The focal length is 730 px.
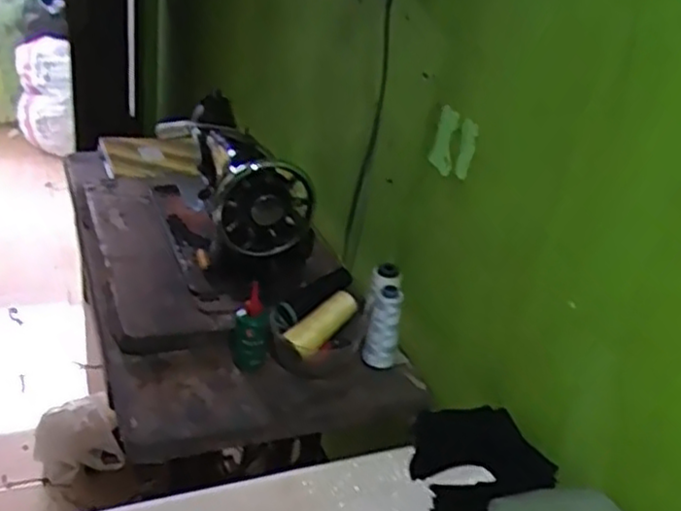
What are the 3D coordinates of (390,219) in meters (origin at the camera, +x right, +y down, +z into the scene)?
(0.076, -0.056, 1.136)

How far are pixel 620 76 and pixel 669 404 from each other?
1.012 ft

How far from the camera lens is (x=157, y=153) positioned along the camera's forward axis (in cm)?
151.4

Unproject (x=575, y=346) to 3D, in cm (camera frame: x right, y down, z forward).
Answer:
(24.7, 9.6, 78.4)

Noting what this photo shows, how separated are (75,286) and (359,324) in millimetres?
1798

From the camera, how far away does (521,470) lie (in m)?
0.798

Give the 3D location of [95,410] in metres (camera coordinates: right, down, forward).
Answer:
(-0.574, 0.364, 1.687)

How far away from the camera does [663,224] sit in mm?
687

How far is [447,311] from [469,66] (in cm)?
33.4

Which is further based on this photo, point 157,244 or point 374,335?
point 157,244

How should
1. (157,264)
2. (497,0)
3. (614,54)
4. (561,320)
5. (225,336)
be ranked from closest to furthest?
(614,54), (561,320), (497,0), (225,336), (157,264)

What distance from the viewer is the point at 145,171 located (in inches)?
58.01

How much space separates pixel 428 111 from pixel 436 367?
0.365 m

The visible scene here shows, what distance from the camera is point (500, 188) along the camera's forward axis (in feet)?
2.946

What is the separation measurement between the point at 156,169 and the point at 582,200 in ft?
3.086

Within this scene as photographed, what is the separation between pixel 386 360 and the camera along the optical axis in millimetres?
989

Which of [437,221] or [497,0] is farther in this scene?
[437,221]

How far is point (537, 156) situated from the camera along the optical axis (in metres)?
0.834

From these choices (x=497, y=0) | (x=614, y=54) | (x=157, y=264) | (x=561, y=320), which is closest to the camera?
(x=614, y=54)

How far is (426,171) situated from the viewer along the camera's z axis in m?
1.068

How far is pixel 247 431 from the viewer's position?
85.1 cm

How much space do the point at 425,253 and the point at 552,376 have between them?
303mm

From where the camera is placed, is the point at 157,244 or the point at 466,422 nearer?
the point at 466,422
